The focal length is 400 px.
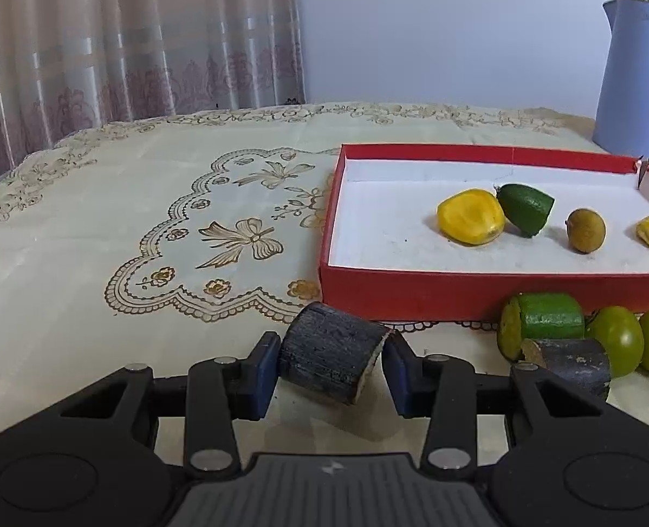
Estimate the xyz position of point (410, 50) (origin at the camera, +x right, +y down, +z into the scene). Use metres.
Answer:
(0.267, -0.663, 1.121)

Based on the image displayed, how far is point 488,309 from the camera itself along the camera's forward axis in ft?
0.643

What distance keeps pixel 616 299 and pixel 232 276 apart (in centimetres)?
23.0

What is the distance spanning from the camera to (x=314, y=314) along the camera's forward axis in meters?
0.146

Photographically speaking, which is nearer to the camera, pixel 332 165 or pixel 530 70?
pixel 332 165

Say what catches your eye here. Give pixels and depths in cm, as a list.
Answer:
- embroidered tablecloth (145, 235): 30.1 cm
- red tray (498, 290): 18.7 cm

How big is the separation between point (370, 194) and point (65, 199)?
0.328 m

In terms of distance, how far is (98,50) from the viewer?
0.726 metres

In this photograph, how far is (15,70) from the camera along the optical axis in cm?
59.7

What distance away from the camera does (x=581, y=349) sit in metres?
0.141

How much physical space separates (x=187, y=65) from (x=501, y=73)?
0.916m

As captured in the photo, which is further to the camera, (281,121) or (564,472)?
(281,121)

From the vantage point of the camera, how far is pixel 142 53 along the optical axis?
83.9cm

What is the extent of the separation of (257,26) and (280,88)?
0.805ft

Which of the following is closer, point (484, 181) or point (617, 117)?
point (484, 181)

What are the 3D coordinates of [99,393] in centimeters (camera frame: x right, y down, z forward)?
(-5.3, 3.1, 8.2)

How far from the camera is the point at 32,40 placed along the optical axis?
60.5 cm

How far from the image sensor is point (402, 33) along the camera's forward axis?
1.101 metres
